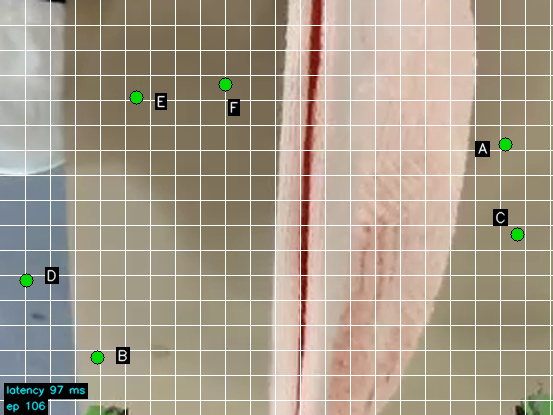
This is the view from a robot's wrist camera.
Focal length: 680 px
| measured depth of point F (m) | 0.602 |
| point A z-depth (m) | 0.546 |
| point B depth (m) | 0.689 |
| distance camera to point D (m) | 1.767 |
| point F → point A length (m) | 0.248 |
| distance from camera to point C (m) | 0.556 |
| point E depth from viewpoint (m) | 0.628 |
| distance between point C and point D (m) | 1.507 |
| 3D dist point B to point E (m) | 0.272 |
